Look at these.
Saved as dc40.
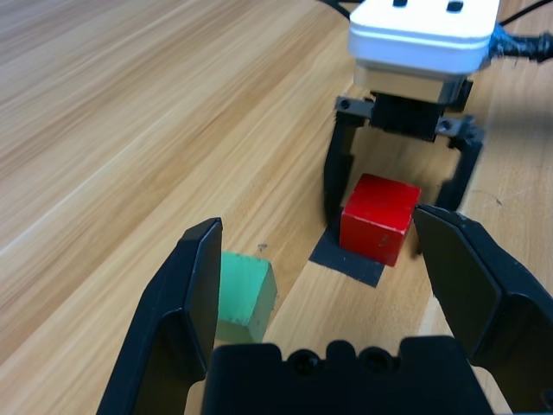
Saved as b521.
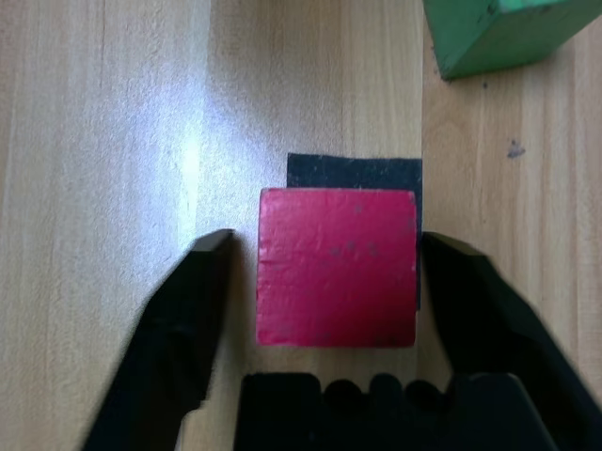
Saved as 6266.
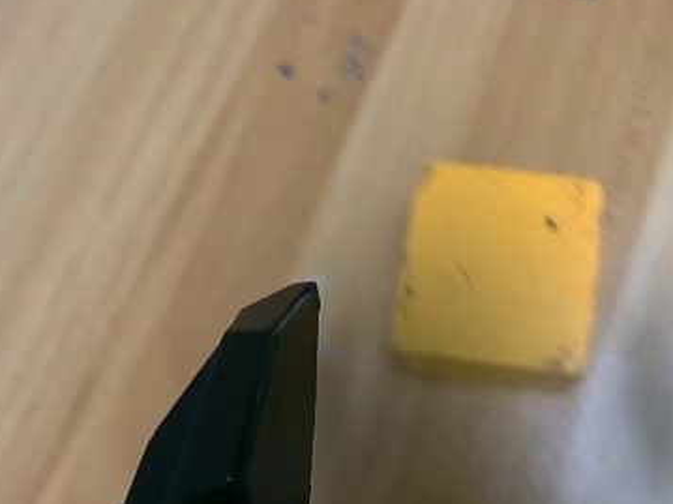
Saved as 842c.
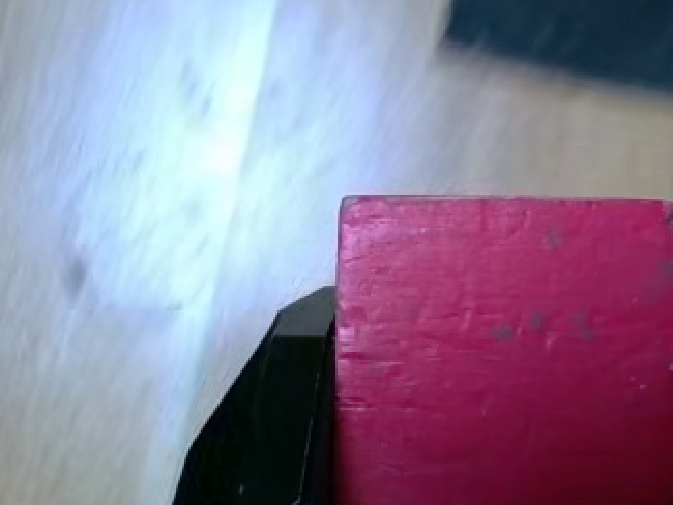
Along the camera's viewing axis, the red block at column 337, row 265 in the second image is 97 mm out.
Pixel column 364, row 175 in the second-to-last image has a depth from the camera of 204 mm.
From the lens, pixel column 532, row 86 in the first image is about 344 mm away.
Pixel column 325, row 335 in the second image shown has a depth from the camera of 97 mm.
